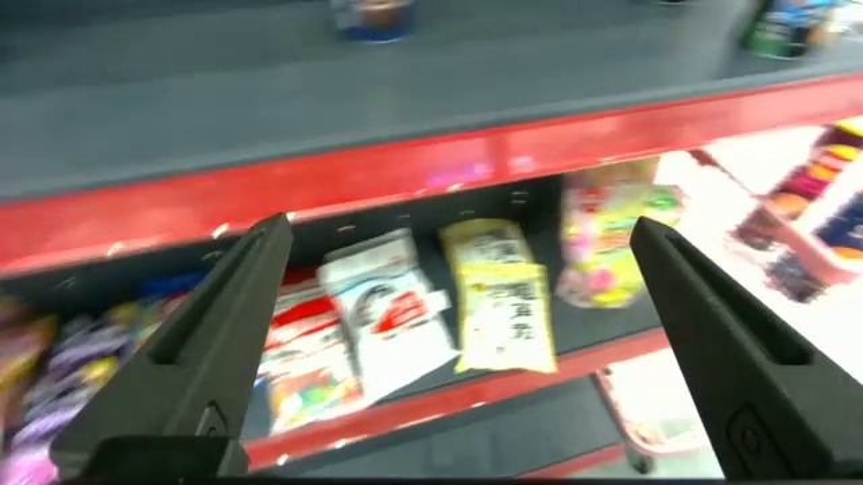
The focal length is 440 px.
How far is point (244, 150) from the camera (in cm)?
28.7
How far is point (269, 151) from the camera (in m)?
0.286
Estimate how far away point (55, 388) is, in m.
0.591
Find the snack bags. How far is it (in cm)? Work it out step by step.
Position in the image: (499, 297)
Edges: (459, 316), (548, 318)
Size in pixels = √((548 − 459)² + (318 − 316)²) = 89 px
Physical size ≈ 13.3 cm
Depth = focal length × physical size / size in pixels = 440 × 13.3 / 89 = 65.8 cm
